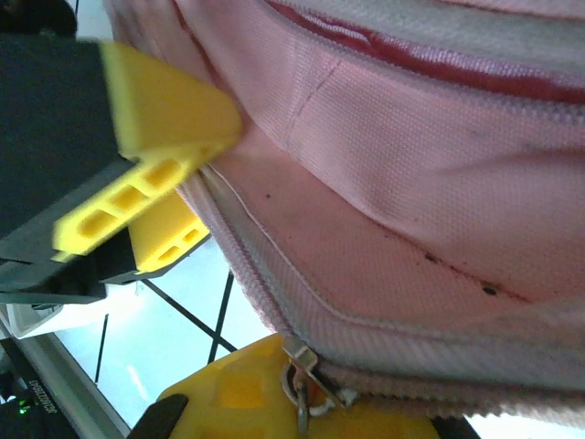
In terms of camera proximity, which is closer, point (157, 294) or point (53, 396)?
point (157, 294)

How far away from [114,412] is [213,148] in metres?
0.222

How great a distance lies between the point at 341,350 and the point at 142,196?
0.232ft

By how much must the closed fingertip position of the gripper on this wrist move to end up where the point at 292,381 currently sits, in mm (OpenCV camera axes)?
(-2, -5, -26)

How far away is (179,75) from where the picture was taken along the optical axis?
0.339ft

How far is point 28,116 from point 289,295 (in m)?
0.074

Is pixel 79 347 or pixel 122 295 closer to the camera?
pixel 122 295

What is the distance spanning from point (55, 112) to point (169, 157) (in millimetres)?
28

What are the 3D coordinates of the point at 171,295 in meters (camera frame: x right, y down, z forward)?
(-0.066, 0.040, 0.198)

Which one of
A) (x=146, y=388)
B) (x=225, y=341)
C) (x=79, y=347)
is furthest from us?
(x=79, y=347)

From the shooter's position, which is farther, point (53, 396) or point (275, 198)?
point (53, 396)

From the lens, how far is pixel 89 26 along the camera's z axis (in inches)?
9.58

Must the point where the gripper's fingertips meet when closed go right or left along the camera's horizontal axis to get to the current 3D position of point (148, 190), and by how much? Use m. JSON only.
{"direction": "left", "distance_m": 0.042}

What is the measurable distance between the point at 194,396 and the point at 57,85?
7.9cm

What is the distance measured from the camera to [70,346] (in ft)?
0.904

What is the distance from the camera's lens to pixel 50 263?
0.098m

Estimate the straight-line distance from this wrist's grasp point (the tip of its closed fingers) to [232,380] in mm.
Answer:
26

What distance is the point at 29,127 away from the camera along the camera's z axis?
0.273ft

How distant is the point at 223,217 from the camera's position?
0.314 ft

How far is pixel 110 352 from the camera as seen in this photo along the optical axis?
24.0cm

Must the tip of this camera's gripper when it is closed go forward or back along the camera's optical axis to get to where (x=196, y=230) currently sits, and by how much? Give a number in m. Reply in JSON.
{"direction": "forward", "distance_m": 0.055}

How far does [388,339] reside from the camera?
61 millimetres

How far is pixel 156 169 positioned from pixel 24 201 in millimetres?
31

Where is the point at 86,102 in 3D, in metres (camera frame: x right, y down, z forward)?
(-0.050, -0.029, 0.086)

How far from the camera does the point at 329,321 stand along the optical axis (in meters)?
0.068

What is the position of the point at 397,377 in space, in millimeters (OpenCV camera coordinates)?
(20, 29, 67)

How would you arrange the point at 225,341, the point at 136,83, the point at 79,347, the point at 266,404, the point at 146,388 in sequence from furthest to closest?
1. the point at 79,347
2. the point at 146,388
3. the point at 225,341
4. the point at 136,83
5. the point at 266,404
